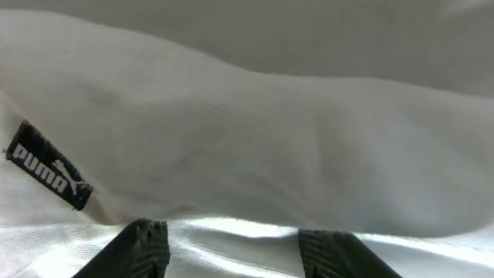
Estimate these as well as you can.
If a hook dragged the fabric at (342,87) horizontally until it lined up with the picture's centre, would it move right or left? left
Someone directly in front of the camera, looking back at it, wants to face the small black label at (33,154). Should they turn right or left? right
